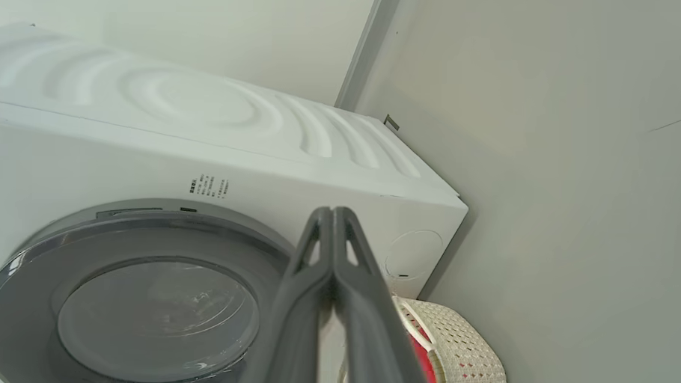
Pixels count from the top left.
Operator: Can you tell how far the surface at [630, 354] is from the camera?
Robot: Maybe 403 mm.
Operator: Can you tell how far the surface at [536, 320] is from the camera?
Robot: Maybe 495 mm.
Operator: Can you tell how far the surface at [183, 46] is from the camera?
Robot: Maybe 826 mm.
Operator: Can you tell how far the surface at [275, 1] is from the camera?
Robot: Maybe 846 mm.
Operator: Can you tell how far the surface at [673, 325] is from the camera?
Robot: Maybe 374 mm.
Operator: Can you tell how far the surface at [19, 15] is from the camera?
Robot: Maybe 691 mm.
